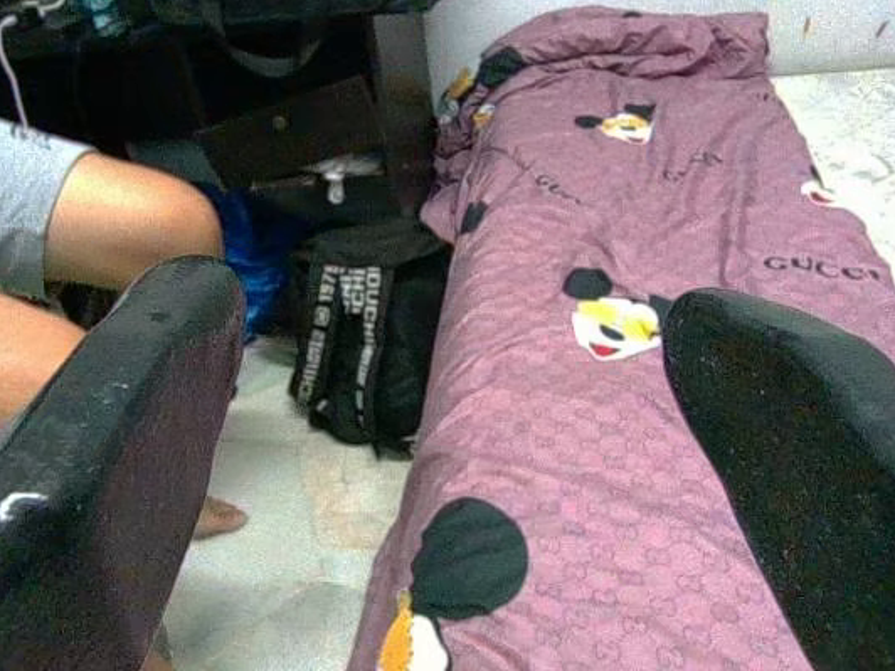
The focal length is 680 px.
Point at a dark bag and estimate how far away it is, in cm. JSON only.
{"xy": [370, 283], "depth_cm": 103.3}
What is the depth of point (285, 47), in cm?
94.1
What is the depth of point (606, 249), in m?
0.757
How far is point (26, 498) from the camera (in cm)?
5.4
